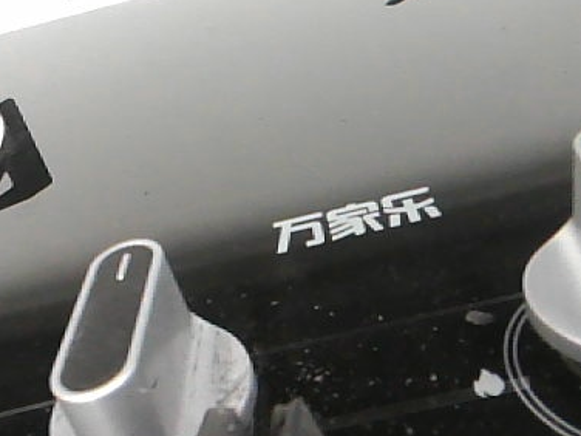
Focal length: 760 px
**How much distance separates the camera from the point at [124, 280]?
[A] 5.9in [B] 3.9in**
A

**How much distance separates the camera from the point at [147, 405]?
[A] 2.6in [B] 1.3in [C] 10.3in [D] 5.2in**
D

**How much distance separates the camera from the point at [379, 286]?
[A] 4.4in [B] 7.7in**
B

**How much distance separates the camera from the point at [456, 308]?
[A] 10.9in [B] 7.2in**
B

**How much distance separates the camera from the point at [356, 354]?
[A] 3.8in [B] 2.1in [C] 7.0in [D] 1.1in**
C

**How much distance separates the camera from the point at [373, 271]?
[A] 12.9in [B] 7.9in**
B

